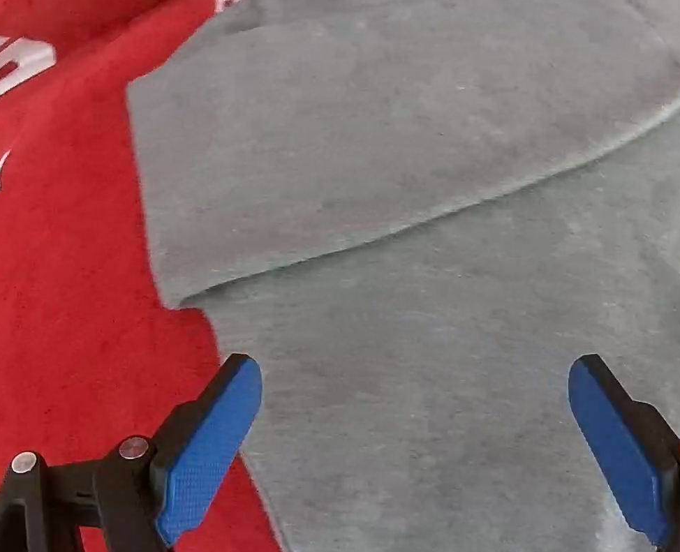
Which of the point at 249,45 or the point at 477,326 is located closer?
the point at 477,326

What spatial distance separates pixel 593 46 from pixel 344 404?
0.770 ft

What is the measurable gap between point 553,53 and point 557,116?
0.045 metres

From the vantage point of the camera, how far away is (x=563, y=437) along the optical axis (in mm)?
156

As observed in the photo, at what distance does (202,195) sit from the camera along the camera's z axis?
199 millimetres

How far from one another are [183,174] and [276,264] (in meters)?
0.072

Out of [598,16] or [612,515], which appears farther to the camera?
[598,16]

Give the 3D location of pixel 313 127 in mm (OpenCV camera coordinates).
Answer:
(-14, -71, 200)

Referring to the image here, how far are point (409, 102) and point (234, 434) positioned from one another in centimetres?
16.7

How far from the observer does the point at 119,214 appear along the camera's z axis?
0.224 metres

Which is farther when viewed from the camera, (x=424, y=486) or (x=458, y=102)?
(x=458, y=102)

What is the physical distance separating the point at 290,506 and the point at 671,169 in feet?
0.808

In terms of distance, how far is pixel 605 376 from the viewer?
86 mm

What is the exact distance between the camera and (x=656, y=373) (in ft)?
0.501

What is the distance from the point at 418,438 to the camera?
0.166 metres

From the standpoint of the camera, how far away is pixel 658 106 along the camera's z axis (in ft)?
0.577

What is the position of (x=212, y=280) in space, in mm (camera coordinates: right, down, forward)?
(-56, 2, 185)

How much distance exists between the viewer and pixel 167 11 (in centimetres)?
25.5

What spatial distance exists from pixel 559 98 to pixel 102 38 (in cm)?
33.2

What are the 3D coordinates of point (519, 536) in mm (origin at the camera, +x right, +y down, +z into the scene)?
(72, 117, 152)

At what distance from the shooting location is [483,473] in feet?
0.523
